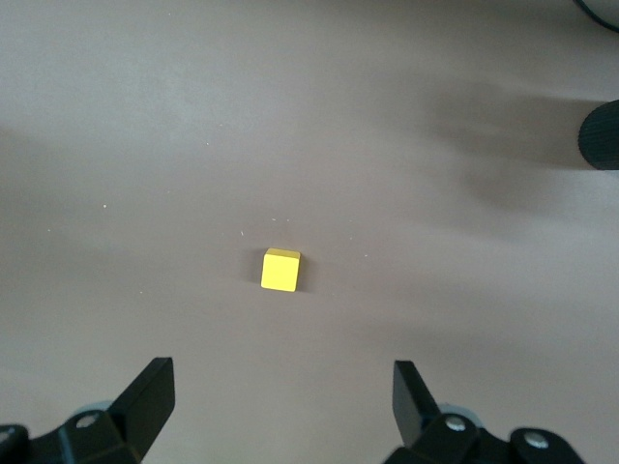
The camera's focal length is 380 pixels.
Pixel x=361, y=246 from the small bright yellow cube located at x=280, y=269, distance? Roughly is fine.
~5 inches
depth of pixel x=196, y=80
Roughly is fine.
~21 inches
The small bright yellow cube located at x=280, y=269 — depth? Roughly is fine.
~21 inches
What's the depth of pixel x=228, y=440 in this frame? Roughly is fine.
~25 inches
From the camera, how far is pixel x=361, y=246? Roughly is fine.
~22 inches
